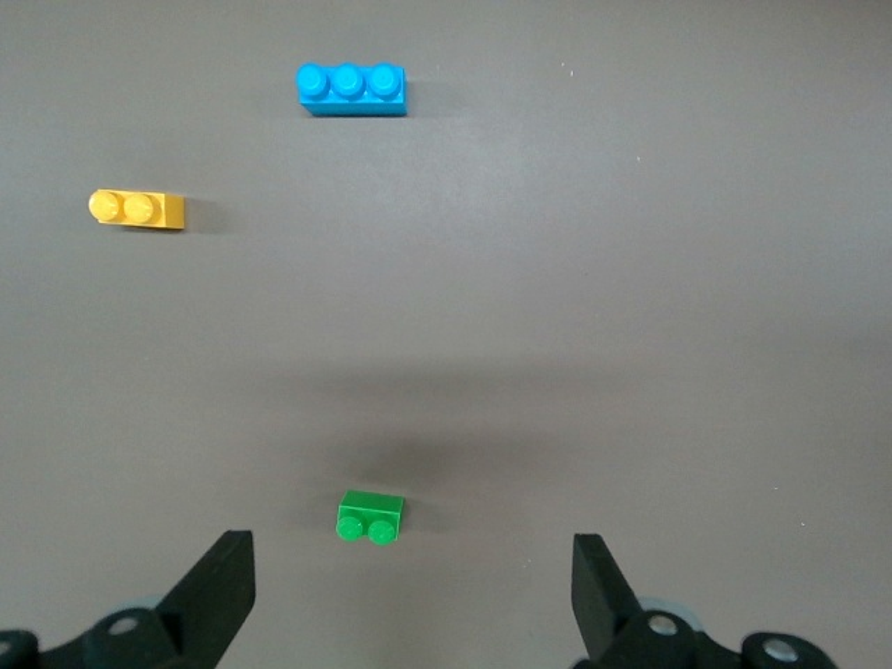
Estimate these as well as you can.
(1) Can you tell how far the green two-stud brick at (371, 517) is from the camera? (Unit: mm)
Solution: 538mm
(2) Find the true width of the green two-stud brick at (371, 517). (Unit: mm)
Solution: 64mm
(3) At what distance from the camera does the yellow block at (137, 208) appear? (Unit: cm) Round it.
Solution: 49cm
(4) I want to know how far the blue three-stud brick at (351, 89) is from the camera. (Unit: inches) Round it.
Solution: 18in
